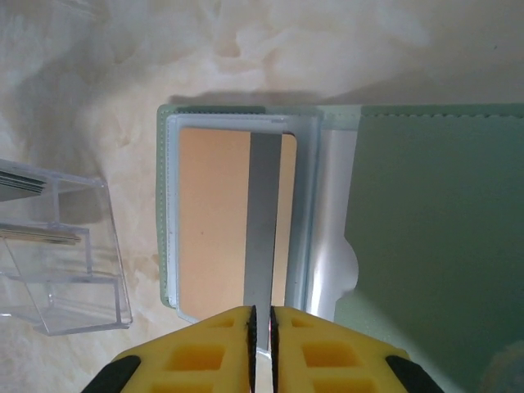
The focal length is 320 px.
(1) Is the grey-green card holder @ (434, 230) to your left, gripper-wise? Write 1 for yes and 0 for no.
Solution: 0
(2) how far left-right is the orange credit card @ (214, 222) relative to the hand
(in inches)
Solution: Left: 0.8 inches
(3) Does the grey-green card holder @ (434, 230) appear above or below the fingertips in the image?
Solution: Above
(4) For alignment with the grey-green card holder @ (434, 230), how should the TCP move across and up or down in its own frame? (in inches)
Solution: Right: 1.9 inches; up: 1.0 inches
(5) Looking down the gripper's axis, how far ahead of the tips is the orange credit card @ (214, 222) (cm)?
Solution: 4.8 centimetres
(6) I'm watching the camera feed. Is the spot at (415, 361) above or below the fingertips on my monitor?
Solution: Below
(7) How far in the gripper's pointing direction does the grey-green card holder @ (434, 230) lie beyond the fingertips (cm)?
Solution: 0.8 centimetres
